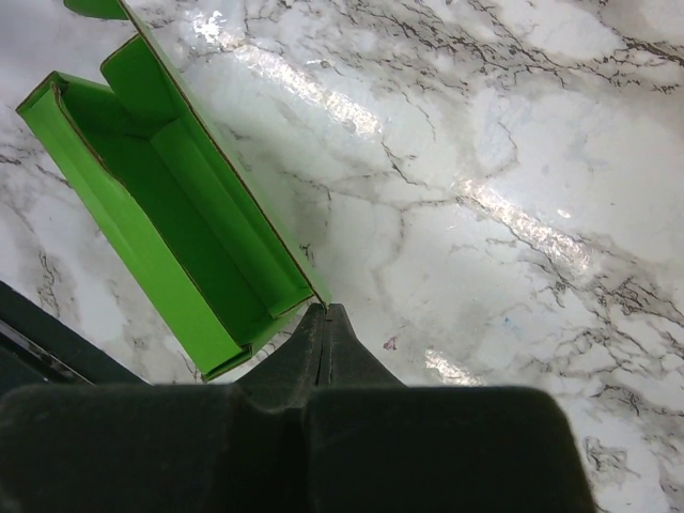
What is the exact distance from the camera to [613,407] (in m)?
0.227

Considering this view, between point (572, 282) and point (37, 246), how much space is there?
30.9cm

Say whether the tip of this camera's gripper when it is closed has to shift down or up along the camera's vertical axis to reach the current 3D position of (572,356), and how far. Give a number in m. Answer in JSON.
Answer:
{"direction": "down", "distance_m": 0.033}

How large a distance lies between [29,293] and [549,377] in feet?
1.026

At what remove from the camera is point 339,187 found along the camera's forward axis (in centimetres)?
22.7

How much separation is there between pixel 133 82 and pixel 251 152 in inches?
2.79

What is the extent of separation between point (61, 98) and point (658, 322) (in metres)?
0.294

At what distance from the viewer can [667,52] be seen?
0.660 feet

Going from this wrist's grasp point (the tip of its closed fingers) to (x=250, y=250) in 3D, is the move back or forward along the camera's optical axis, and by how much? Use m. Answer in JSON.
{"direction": "forward", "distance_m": 0.079}

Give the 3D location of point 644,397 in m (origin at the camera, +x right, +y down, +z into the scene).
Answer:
(0.163, 0.075, 0.225)

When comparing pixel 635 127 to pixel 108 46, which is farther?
pixel 108 46

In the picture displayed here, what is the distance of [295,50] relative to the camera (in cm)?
22.0

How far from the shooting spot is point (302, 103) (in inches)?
8.78

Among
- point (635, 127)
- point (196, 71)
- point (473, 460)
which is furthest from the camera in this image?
point (196, 71)

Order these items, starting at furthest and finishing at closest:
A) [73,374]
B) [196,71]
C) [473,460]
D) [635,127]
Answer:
[73,374], [196,71], [635,127], [473,460]

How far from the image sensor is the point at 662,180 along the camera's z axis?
0.686ft

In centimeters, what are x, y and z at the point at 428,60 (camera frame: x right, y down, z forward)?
(4.3, -10.1, 21.3)

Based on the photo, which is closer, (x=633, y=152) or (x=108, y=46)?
(x=633, y=152)

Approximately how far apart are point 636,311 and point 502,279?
2.81 inches

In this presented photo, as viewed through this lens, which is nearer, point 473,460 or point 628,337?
point 473,460

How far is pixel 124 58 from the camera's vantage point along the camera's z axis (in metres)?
0.157

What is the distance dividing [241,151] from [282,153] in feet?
0.077

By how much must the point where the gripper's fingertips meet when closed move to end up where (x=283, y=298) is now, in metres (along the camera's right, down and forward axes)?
(-0.027, 0.002, 0.081)

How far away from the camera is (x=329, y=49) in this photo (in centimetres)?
21.8

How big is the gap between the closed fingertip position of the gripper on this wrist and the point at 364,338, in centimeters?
9.3

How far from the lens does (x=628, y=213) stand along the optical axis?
213 millimetres

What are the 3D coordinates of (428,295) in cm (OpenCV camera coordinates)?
(4.6, 2.0, 23.0)
